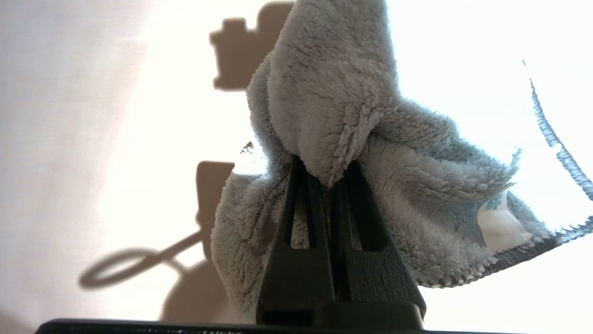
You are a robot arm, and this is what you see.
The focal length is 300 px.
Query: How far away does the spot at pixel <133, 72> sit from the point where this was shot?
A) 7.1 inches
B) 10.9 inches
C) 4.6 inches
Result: A) 7.1 inches
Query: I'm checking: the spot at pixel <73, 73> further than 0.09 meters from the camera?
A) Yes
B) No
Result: A) Yes
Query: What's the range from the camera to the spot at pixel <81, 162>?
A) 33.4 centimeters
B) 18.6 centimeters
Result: B) 18.6 centimeters
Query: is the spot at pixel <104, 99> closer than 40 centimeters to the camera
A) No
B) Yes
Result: B) Yes
